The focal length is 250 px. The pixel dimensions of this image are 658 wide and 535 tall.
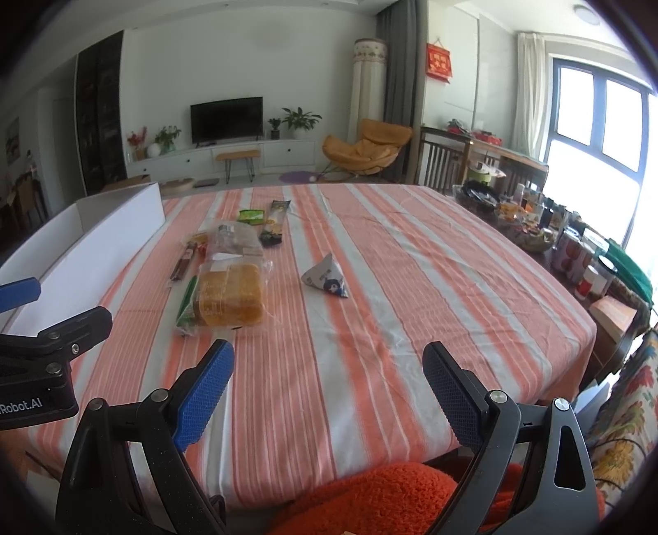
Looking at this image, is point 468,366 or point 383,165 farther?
point 383,165

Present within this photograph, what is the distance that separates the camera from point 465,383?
7.0 cm

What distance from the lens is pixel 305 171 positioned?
2850 mm

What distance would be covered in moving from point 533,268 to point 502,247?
0.095 m

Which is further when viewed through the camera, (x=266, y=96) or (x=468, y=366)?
(x=266, y=96)

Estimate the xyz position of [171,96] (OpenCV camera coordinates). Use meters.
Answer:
(-1.849, -2.097, 2.067)

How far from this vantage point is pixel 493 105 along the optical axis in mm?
2134

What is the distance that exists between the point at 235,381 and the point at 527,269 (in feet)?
1.841

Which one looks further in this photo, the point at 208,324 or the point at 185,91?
the point at 185,91

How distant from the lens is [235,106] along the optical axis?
7.739ft

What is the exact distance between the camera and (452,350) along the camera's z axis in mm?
258

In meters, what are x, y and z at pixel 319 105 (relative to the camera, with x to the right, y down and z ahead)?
(-0.076, -1.997, 2.591)

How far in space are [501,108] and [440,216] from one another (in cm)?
318.4

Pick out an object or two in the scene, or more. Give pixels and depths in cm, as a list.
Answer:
- small pyramid pack (325, 277): 32.7 cm

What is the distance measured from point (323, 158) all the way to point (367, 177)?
0.618 m

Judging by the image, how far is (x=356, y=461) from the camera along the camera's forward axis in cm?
16.3

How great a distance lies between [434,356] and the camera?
9.1cm

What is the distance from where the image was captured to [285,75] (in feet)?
7.547
